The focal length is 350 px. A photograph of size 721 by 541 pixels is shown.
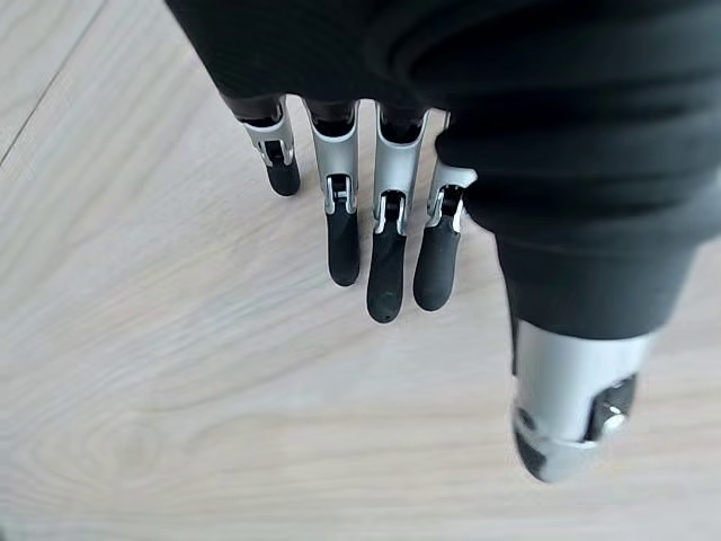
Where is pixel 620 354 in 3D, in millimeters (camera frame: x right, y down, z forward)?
(45, 11, 63)

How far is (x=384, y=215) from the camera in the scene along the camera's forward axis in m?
0.151

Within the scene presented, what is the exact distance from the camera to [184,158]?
0.209 meters

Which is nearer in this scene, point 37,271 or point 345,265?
point 345,265

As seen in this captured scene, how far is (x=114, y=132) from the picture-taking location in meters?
0.222

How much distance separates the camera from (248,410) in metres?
0.223

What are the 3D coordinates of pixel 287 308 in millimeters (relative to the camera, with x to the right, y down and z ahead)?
(-47, 11, 203)

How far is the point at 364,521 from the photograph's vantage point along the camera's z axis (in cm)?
20.2

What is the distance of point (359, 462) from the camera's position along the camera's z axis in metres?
0.200

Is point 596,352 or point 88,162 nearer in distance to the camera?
point 596,352

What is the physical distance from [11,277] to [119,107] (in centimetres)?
17.9

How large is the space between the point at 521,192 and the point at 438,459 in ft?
0.542

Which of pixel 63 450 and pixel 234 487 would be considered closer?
pixel 234 487

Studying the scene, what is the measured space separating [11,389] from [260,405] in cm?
26.1

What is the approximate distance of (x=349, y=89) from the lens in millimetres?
67

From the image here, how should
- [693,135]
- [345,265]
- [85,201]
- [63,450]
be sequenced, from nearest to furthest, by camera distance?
[693,135] → [345,265] → [85,201] → [63,450]

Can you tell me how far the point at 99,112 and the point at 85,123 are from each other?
15 mm

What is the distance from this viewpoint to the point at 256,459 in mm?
225

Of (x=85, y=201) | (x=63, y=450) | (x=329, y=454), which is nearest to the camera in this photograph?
(x=329, y=454)

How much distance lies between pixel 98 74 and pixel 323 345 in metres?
0.216

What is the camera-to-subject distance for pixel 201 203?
0.211 metres

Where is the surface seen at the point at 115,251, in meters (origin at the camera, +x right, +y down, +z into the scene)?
(-0.173, -0.026, 0.241)

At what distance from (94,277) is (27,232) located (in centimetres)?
7.4
